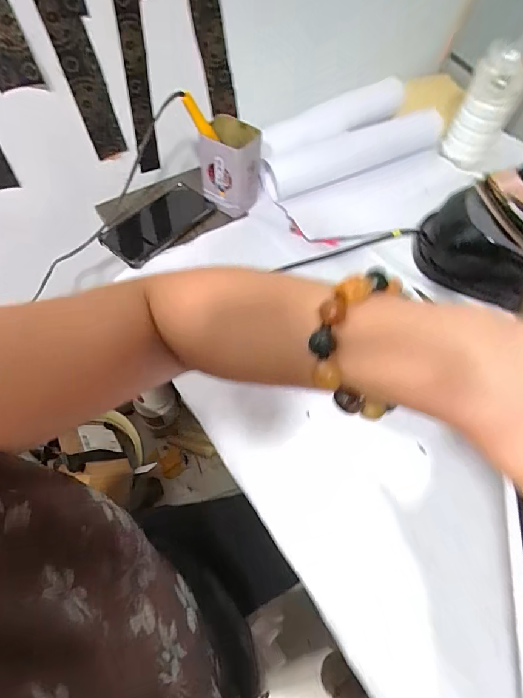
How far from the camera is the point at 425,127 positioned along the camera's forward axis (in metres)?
0.68

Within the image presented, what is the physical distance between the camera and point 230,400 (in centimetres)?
46.9

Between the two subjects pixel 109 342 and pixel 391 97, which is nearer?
pixel 109 342

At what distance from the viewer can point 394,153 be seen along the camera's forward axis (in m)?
0.69

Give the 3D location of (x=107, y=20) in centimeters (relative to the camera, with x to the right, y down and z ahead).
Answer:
(-17.8, -38.1, 46.4)

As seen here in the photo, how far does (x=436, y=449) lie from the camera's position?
1.443ft

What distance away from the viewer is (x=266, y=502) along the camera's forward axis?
45.8cm

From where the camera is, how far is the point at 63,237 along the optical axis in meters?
0.60

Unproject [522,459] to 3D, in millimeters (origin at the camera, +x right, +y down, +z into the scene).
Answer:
(99, 42, 151)

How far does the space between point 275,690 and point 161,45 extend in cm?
120.7

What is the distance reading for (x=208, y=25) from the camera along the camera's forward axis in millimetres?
510

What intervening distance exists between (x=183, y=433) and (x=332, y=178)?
2.692 feet

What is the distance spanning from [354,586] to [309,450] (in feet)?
0.47

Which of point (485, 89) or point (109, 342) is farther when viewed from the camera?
point (485, 89)

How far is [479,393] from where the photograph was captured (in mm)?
154

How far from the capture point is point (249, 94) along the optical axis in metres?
0.66

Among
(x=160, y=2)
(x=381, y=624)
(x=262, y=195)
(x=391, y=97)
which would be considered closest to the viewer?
(x=381, y=624)

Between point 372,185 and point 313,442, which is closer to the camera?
point 313,442

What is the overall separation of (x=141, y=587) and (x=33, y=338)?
0.574 feet

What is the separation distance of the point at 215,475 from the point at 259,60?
940 millimetres

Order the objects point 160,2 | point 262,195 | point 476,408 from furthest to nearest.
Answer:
point 262,195, point 160,2, point 476,408

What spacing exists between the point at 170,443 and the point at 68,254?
0.71m

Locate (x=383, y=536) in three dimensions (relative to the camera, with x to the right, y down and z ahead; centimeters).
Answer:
(13.1, 20.2, 43.0)
